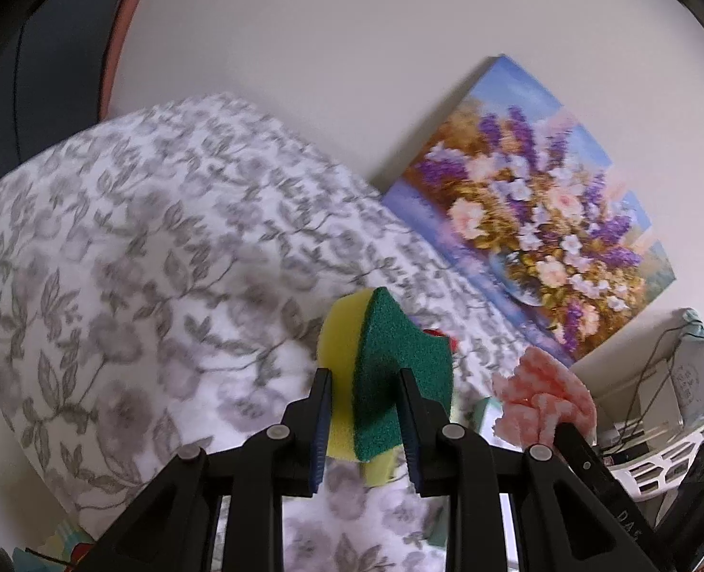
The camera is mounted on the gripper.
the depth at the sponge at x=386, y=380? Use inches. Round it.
The sponge at x=386, y=380 sits about 5 in away.
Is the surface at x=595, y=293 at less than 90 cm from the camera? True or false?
True
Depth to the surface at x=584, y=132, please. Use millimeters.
The depth is 342 mm.
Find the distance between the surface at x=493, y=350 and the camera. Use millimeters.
483 mm, roughly.
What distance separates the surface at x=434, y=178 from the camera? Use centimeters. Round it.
Roughly 51 cm.
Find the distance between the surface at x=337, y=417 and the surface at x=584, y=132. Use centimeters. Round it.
~58 cm
